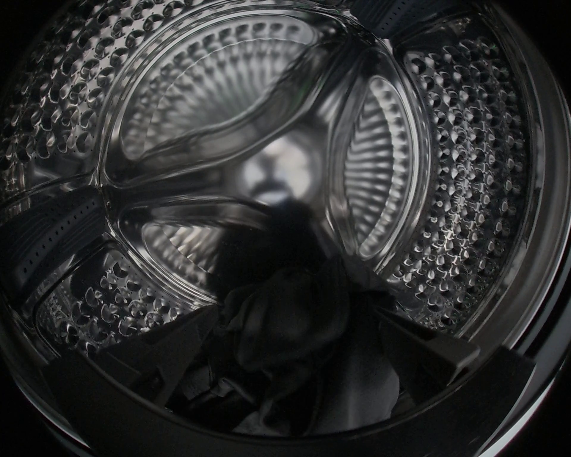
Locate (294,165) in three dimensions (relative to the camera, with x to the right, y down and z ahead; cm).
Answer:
(1.0, -6.4, 15.1)

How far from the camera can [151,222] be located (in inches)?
6.55

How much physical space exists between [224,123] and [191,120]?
40 millimetres

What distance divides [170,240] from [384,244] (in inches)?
13.90

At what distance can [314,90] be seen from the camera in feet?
0.41

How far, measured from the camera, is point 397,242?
0.808ft

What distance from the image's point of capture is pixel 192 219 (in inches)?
6.71

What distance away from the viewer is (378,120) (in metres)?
0.16

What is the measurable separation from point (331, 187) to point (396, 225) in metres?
0.17

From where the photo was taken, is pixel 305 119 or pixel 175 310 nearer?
pixel 305 119

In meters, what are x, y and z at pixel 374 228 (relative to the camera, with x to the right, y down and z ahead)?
(0.153, 0.001, 0.243)

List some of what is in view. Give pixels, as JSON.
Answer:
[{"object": "drum", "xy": [469, 178]}]

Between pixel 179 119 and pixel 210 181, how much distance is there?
0.264 feet

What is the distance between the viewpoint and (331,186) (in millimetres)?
166

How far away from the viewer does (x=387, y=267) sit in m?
0.26

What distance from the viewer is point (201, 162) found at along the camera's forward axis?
0.453 ft

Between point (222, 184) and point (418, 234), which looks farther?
point (418, 234)
